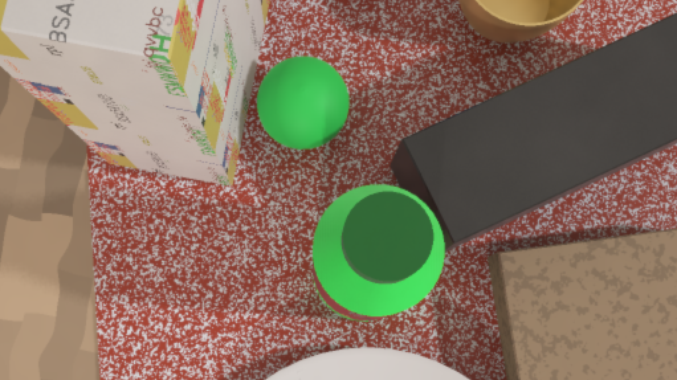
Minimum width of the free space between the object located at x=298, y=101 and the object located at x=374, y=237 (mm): 35 millimeters
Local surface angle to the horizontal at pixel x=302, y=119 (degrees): 37°
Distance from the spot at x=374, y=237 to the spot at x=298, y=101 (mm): 111 millimeters
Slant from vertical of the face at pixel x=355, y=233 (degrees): 90°
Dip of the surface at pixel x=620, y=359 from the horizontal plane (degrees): 0°
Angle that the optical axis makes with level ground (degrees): 79°
